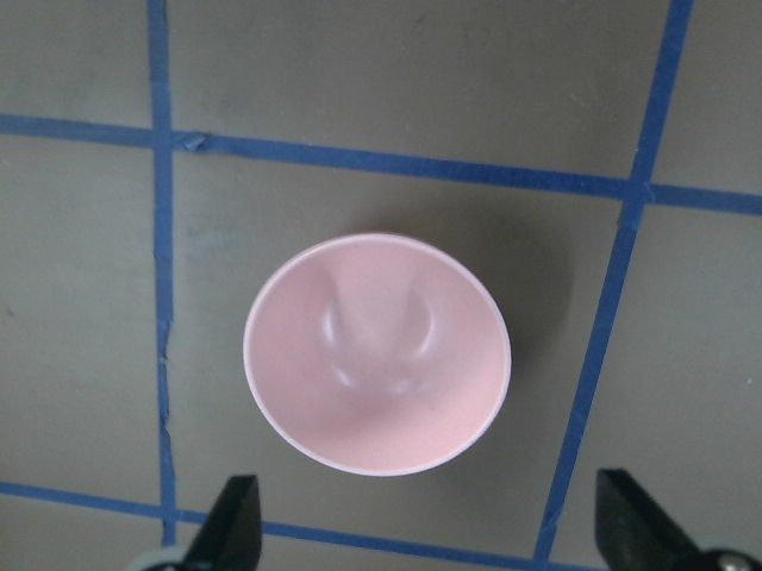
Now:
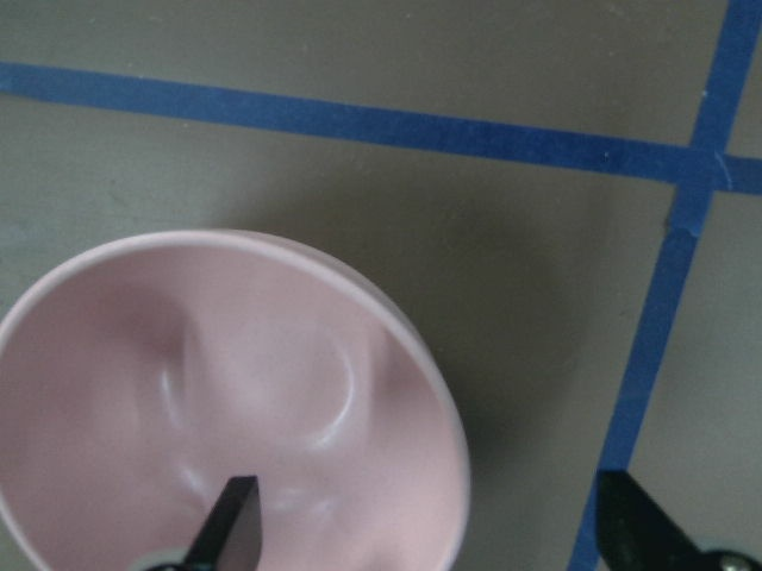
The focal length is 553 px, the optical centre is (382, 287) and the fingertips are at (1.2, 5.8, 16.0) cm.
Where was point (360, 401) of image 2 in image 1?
[437, 332]
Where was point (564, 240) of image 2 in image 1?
[559, 234]
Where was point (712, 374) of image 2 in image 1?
[648, 310]
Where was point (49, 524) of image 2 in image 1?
[275, 402]
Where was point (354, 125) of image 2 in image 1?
[435, 170]
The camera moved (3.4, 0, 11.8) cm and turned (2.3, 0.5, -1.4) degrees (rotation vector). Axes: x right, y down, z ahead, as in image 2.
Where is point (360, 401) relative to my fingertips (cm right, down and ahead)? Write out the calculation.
In image 1: (437, 332)
Lens distortion: small
Corrected for the turn = (437, 332) rotated by (-2.3, -0.5, 1.4) degrees = (431, 356)
Parallax in x = 431 - 360 = 71 px
Pixels from centre = 431 - 382 = 49 px
Depth = (focal length · move right - pixels from centre · move ahead) / parallax = (553 · 3.4 - 49 · 11.8) / 71 = (1880.2 - 578.2) / 71 = 1302 / 71 = 18.3 cm
Right of the camera = (x - centre x) · depth / focal length = (360 - 382) · 18.3 / 553 = -0.7 cm
Down from the camera = (y - centre y) · depth / focal length = (401 - 287) · 18.3 / 553 = 3.8 cm
Offset = (right, down, depth) - fingertips = (-0.7, 3.8, 18.3) - (1.2, 5.8, 16.0) = (-1.9, -2.0, 2.3) cm
Would closing now pinch that exact spot? no
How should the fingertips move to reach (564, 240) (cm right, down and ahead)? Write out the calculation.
In image 1: (559, 234)
Lens distortion: small, but there's too little parallax to triangulate reliably
Depth ≈ 16.5 cm
Right of the camera = (x - centre x) · depth / focal length = (564 - 382) · 16.5 / 553 = 5.4 cm
Down from the camera = (y - centre y) · depth / focal length = (240 - 287) · 16.5 / 553 = -1.4 cm
Offset = (right, down, depth) - fingertips = (5.4, -1.4, 16.5) - (1.2, 5.8, 16.0) = (4.2, -7.2, 0.5) cm
Would closing now pinch that exact spot? no
